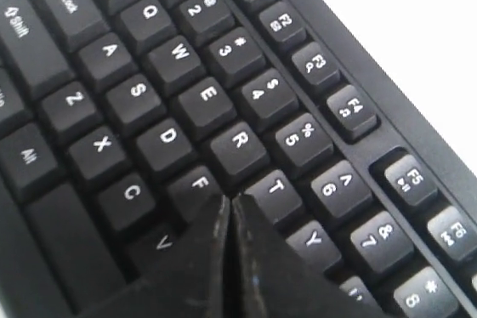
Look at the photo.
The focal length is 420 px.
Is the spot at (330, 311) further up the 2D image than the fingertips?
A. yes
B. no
B.
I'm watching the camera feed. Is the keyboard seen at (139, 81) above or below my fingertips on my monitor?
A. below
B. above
B.
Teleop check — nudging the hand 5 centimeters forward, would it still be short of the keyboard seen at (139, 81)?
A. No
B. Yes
A.
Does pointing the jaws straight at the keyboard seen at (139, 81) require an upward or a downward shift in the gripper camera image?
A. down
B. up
B.
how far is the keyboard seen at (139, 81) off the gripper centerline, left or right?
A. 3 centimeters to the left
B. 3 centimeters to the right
A.
